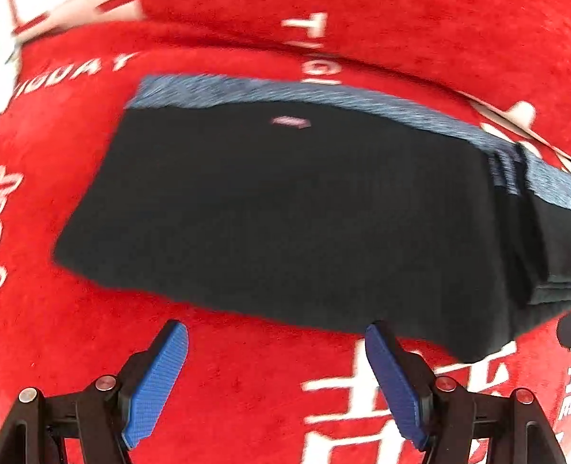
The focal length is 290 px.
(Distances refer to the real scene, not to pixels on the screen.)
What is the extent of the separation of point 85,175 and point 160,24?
0.183m

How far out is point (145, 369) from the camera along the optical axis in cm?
7.4

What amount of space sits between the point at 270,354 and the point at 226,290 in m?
0.052

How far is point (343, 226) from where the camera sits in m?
0.184

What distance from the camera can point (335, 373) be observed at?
17.6 centimetres

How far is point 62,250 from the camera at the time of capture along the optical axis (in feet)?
0.554

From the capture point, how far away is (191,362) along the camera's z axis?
171mm

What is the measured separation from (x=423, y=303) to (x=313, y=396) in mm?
96

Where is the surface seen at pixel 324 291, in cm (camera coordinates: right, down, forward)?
(2.4, 3.5, 17.3)

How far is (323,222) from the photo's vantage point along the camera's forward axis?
0.602ft

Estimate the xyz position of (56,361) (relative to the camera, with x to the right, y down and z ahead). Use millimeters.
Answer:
(-174, 98, 156)

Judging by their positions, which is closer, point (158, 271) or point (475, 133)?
point (158, 271)

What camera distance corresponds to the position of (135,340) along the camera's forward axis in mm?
170

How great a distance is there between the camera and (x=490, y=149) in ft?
0.764

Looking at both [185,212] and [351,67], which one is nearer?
[185,212]

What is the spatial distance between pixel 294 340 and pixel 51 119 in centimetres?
30.6

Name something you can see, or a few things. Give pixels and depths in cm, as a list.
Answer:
- red cover [250, 397]: 16.7 cm
- black pants [297, 217]: 18.3 cm

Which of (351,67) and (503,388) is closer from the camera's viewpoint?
(503,388)
